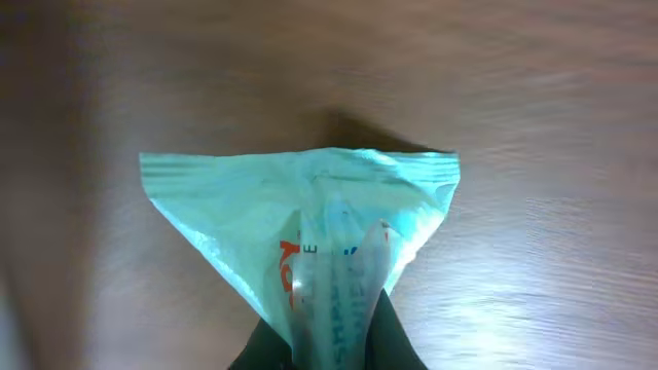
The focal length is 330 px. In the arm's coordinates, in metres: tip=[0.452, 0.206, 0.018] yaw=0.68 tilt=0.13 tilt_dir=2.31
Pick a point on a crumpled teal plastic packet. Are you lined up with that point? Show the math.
Crumpled teal plastic packet: at (309, 217)
Going straight down, the gripper lands at: (326, 265)
Gap right in the image ≈ -0.004 m
Gap up in the image ≈ 0.029 m
Image right, in the arm's axes = (cos(yaw), sin(yaw)) = (cos(0.68), sin(0.68)) = (0.778, 0.629)
Image up, in the arm's axes = (-sin(yaw), cos(yaw)) = (-0.629, 0.778)
Move = gap right × image right + gap up × image up = -0.004 × (0.778, 0.629) + 0.029 × (-0.629, 0.778) = (-0.021, 0.020) m
Target = tip + move = (0.452, 0.206) + (-0.021, 0.020) = (0.431, 0.226) m
Length of the move = √((-0.021)² + 0.020²) = 0.029 m
Lined up (within 0.02 m)? 0.029 ≥ 0.02, so no
